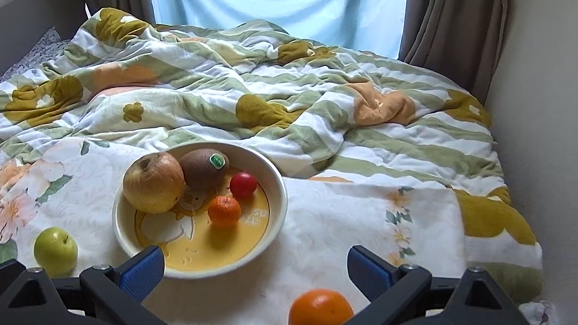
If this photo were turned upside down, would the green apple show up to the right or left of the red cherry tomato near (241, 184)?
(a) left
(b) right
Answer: b
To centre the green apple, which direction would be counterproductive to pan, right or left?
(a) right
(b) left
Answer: a
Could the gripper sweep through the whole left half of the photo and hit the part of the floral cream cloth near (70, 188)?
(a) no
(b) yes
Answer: b
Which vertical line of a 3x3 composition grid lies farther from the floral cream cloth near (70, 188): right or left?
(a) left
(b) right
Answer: b
